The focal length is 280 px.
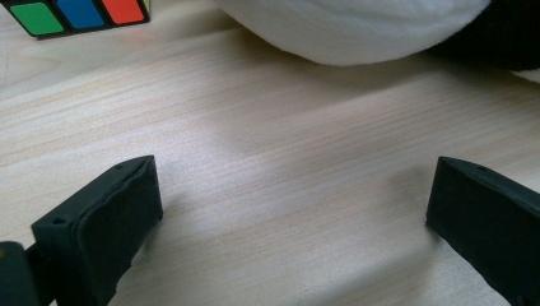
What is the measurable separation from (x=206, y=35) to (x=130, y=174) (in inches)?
3.55

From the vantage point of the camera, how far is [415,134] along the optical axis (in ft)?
0.363

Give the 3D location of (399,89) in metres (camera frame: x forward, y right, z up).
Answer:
(0.120, 0.056, 0.028)

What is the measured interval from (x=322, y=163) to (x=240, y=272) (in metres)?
0.048

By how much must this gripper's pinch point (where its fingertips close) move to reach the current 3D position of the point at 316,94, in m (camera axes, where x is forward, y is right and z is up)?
(0.006, 0.010, 0.033)

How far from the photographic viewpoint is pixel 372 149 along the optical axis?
10.8cm

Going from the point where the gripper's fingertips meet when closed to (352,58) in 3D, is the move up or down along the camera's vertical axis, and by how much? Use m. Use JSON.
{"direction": "up", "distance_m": 0.040}

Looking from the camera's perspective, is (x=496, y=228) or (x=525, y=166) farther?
(x=525, y=166)

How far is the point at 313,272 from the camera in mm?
89

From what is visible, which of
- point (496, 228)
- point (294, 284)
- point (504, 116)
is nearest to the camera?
point (496, 228)

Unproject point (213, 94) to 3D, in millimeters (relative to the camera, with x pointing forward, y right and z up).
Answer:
(120, -25, 25)

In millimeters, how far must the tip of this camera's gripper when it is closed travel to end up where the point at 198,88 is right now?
55

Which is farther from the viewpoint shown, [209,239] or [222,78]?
[222,78]

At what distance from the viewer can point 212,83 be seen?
0.122m

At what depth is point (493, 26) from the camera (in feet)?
0.309

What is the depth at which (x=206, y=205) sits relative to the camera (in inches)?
3.87

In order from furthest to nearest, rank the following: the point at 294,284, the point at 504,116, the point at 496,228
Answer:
the point at 504,116 > the point at 294,284 > the point at 496,228

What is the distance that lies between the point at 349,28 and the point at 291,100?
42 millimetres

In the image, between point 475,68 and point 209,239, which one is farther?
point 475,68

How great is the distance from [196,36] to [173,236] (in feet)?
0.313

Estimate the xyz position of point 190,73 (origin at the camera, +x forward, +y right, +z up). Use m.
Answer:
(0.125, -0.036, 0.036)

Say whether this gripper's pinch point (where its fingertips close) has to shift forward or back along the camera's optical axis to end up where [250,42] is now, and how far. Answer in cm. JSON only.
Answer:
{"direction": "forward", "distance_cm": 2.0}

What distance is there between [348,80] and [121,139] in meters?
0.099

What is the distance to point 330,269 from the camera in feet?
0.292

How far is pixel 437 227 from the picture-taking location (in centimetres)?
8.5

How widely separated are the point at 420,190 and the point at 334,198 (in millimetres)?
32

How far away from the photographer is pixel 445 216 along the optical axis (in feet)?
0.255
